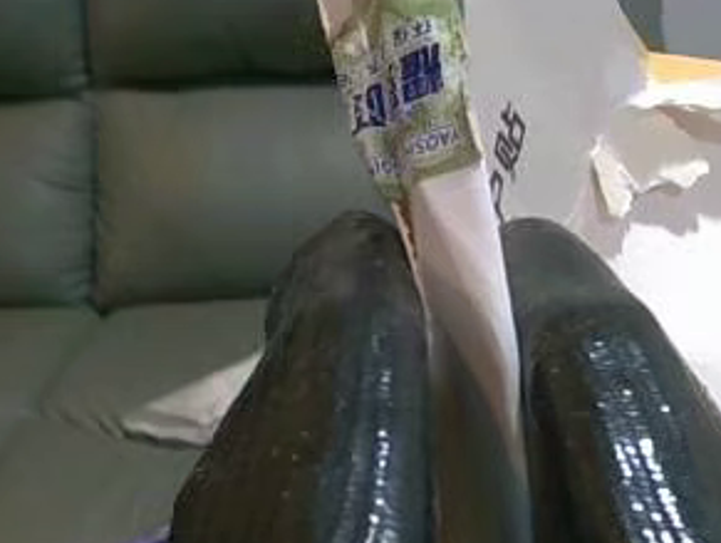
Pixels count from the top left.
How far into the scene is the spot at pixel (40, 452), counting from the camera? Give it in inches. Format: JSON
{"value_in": 33.6}

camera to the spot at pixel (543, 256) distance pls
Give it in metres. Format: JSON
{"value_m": 0.080}

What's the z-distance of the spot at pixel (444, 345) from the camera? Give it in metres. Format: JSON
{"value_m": 0.077}

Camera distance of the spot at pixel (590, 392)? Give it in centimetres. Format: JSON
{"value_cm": 6.6}

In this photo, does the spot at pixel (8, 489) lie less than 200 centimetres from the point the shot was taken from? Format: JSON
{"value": true}

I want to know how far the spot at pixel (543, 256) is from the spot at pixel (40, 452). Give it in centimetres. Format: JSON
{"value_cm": 83.7}

